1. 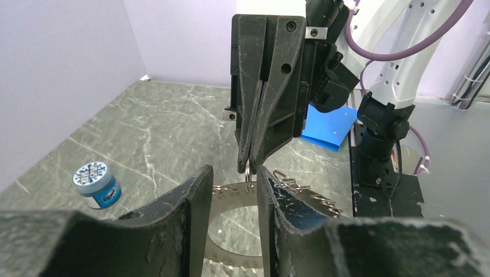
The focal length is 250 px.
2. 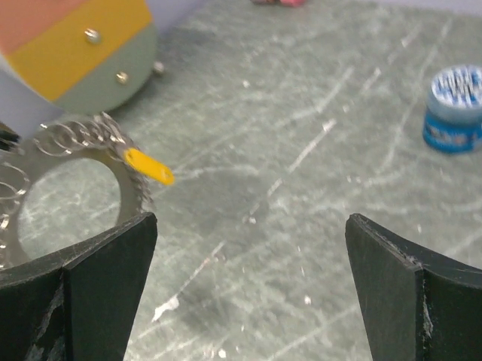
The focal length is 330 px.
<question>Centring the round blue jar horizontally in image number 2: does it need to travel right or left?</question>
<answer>left</answer>
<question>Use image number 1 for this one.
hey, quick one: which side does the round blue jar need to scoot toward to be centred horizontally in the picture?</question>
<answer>right</answer>
